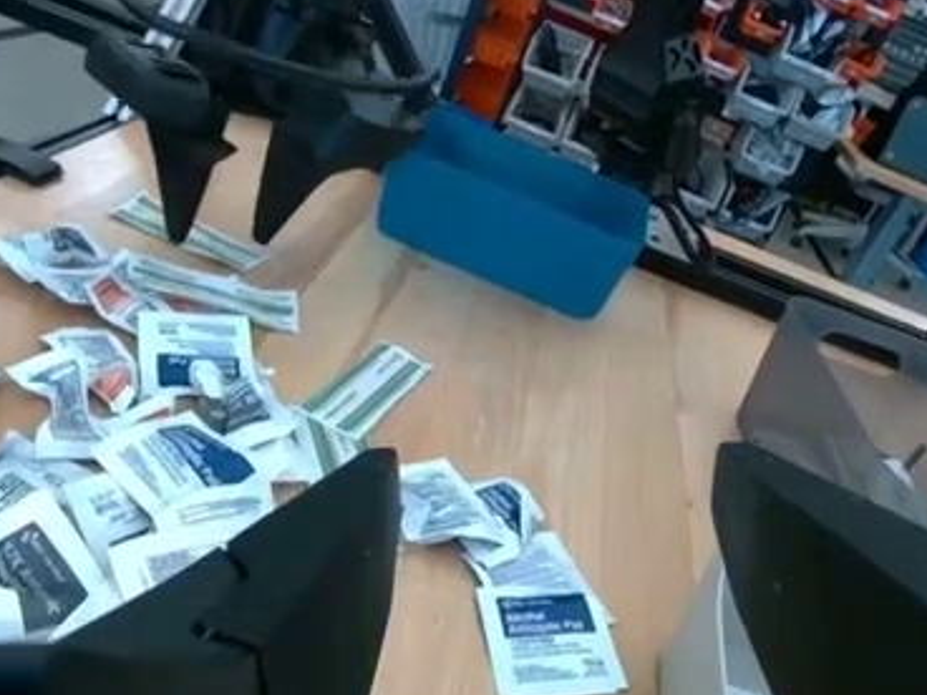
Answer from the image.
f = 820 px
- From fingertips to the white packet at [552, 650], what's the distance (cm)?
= 22.8
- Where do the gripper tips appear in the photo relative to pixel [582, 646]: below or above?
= above
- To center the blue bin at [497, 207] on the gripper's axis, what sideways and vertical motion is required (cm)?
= right by 0.2; down by 5.7
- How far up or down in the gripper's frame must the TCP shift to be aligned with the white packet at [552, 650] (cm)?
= down by 16.8
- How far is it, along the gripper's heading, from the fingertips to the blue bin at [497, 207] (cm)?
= 44.2
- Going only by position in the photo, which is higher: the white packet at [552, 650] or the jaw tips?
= the jaw tips
